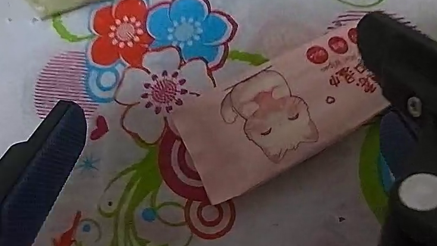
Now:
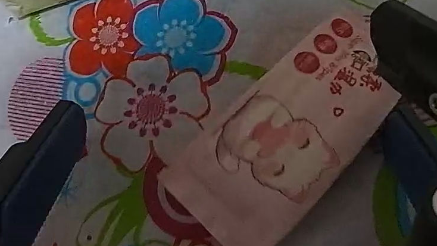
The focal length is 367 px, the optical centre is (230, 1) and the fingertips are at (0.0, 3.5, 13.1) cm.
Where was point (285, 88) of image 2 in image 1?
[279, 69]
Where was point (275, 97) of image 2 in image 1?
[271, 74]
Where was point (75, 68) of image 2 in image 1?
[96, 59]
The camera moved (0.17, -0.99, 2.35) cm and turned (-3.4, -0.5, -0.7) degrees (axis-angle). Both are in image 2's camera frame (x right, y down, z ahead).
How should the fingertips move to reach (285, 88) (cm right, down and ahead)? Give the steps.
Match in image 1: (279, 69)
Lens distortion: small
Corrected for the turn = (279, 69) rotated by (3.4, 0.5, 0.7) degrees = (281, 47)
Shift in y = 47 - 88 = -41 px
Pixels from centre = 47 - 1 = 46 px
Depth = (focal length * move down - pixels from centre * move ahead) / shift = (367 * (-0.99) - 46 * 2.35) / (-41) = (-363.33 - 108.1) / (-41) = -471.43 / (-41) = 11.5 cm
Right of the camera = (x - centre x) * depth / focal length = (285 - 230) * 11.5 / 367 = 1.7 cm
Down from the camera = (y - centre y) * depth / focal length = (88 - 1) * 11.5 / 367 = 2.7 cm
From the fingertips = (right, down, depth) - fingertips = (1.7, 2.7, 11.5) - (0.0, 3.5, 13.1) = (1.7, -0.8, -1.6) cm
Between the fingers? maybe
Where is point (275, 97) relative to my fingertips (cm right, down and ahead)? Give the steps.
Match in image 1: (271, 74)
Lens distortion: small
Corrected for the turn = (271, 74) rotated by (3.4, 0.5, 0.7) degrees = (273, 52)
Shift in y = 52 - 97 = -45 px
Pixels from centre = 52 - 1 = 51 px
Depth = (focal length * move down - pixels from centre * move ahead) / shift = (367 * (-0.99) - 51 * 2.35) / (-45) = (-363.33 - 119.85) / (-45) = -483.18 / (-45) = 10.7 cm
Right of the camera = (x - centre x) * depth / focal length = (275 - 230) * 10.7 / 367 = 1.3 cm
Down from the camera = (y - centre y) * depth / focal length = (97 - 1) * 10.7 / 367 = 2.8 cm
From the fingertips = (right, down, depth) - fingertips = (1.3, 2.8, 10.7) - (0.0, 3.5, 13.1) = (1.3, -0.7, -2.4) cm
Between the fingers? maybe
